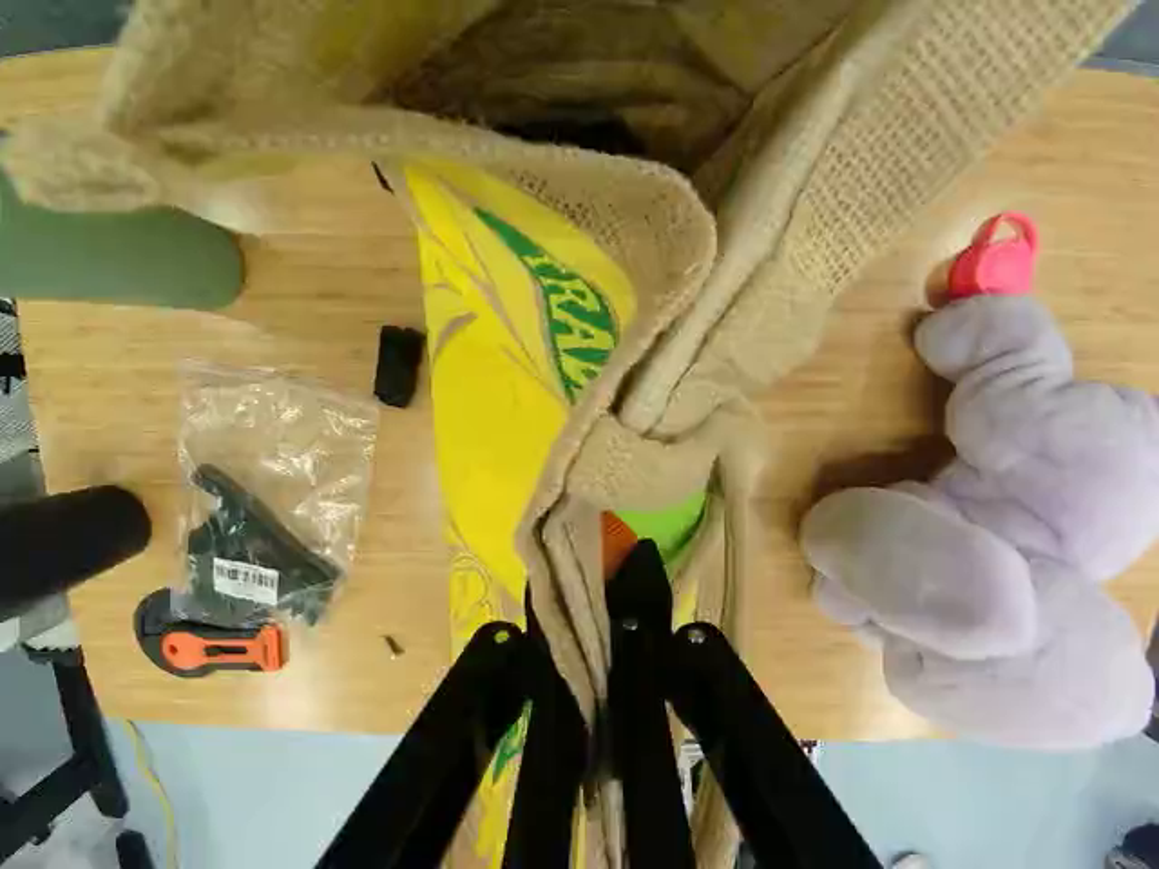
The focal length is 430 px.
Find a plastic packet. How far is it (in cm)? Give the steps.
Location: (276, 448)
Opposite edges: (257, 623), (282, 374)
Size in the image = sqrt((282 - 257)^2 + (623 - 374)^2) = 250 px
Actual size: about 22.4 cm
Depth = focal length * actual size / size in the image = 430 * 22.4 / 250 = 38.5 cm
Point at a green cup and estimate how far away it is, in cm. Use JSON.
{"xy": [163, 257], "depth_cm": 27.0}
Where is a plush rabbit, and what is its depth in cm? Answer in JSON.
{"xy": [975, 569], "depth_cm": 23.6}
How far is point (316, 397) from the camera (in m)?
0.357
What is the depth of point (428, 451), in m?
0.369
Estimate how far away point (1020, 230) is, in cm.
33.6
